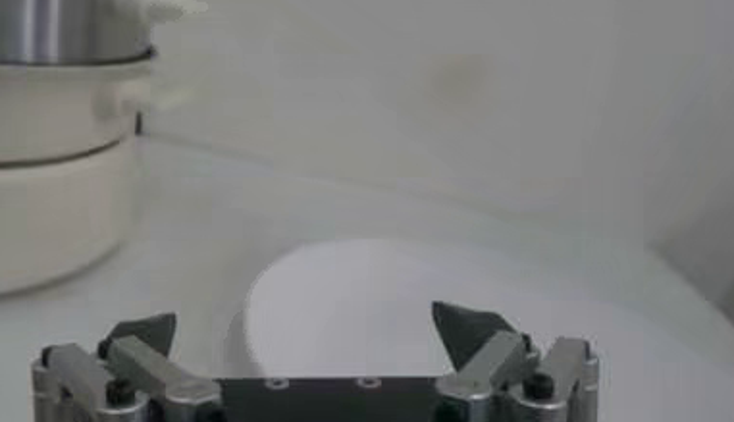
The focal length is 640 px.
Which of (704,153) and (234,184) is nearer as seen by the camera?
(234,184)

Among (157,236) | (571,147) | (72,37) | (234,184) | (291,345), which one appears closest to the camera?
(72,37)

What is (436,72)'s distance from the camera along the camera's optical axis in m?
0.721

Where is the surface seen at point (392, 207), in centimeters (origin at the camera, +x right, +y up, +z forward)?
(2.5, 0.5, 70.2)

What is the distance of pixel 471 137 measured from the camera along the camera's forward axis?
74.3cm

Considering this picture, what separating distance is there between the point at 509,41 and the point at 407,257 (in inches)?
12.48

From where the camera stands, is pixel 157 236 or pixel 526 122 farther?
pixel 526 122

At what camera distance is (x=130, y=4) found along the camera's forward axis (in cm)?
35.5

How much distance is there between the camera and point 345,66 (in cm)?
72.0

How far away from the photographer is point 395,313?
0.467 m

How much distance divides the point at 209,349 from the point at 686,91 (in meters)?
0.596

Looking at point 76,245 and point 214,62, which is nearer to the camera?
point 76,245

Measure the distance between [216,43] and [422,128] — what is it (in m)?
0.258

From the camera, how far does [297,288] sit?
442 mm

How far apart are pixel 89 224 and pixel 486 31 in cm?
48.2

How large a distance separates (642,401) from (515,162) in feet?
1.220

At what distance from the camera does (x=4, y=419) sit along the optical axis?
0.946ft

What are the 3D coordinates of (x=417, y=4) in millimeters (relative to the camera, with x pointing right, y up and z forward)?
(53, 227, 699)

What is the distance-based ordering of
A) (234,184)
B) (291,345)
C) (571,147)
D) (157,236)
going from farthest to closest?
1. (571,147)
2. (234,184)
3. (157,236)
4. (291,345)

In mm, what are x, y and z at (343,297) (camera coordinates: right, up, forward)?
(-18, -62, 462)

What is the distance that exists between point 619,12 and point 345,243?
0.418 meters

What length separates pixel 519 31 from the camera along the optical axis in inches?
27.85

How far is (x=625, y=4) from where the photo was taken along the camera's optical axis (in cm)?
69.8
